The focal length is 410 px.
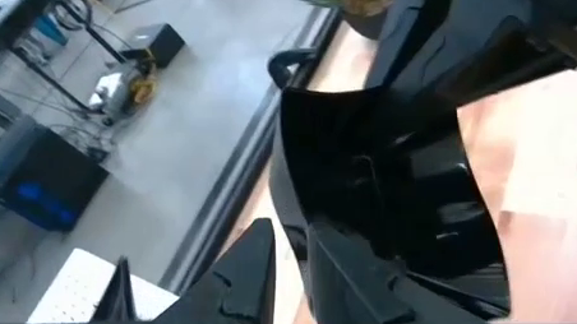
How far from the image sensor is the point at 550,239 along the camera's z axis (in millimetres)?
313

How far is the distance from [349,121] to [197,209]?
74.49 inches

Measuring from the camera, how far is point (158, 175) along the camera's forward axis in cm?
233.6

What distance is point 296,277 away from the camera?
40.4 centimetres

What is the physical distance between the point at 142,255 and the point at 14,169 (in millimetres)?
971

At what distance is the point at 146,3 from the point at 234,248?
482.8 centimetres

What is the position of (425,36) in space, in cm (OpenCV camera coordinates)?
(4.7, -4.3, 14.6)

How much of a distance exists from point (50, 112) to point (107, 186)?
1256mm

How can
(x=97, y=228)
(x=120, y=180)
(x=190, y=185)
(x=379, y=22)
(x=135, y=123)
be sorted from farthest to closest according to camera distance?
(x=135, y=123), (x=120, y=180), (x=97, y=228), (x=190, y=185), (x=379, y=22)

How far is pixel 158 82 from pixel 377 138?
3.19m

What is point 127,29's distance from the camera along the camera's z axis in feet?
13.56

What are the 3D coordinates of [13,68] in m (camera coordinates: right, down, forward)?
(-2.499, -0.853, 3.554)

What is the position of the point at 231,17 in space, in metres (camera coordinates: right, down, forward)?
(-0.433, -1.090, 3.098)

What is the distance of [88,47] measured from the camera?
408.2 centimetres

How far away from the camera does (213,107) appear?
2457 mm

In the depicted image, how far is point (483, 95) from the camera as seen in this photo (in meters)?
0.14

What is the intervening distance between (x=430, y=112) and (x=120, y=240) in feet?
7.40

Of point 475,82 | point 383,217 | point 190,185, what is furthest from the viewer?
point 190,185

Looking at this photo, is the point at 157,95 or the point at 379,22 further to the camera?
the point at 157,95

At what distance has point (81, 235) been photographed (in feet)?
7.79

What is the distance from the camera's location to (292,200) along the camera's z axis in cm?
12.9

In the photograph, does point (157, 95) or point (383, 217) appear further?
point (157, 95)
